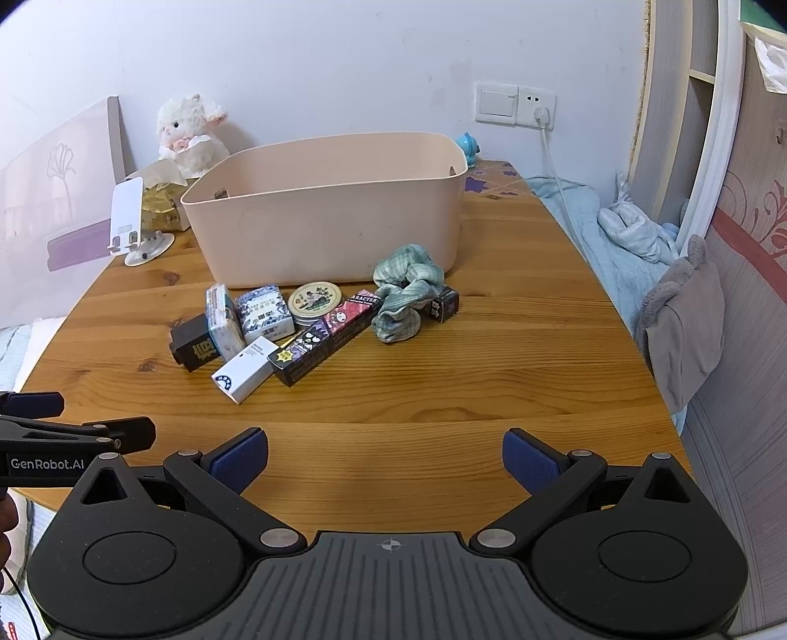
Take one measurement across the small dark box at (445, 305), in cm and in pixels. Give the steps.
Real size ≈ 3.3 cm
Opposite edges: (433, 318), (458, 292)
Size in pixels = √((458 − 433)² + (318 − 292)²) = 36 px
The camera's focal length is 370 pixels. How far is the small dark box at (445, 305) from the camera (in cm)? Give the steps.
Depth = focal length × real size ÷ size in pixels = 370 × 3.3 ÷ 36 = 33.9 cm
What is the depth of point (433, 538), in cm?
5.8
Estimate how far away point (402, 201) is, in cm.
30.6
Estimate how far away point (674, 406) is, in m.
0.453
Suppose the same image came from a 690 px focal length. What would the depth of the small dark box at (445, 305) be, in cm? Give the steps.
Depth = focal length × real size ÷ size in pixels = 690 × 3.3 ÷ 36 = 63.2 cm
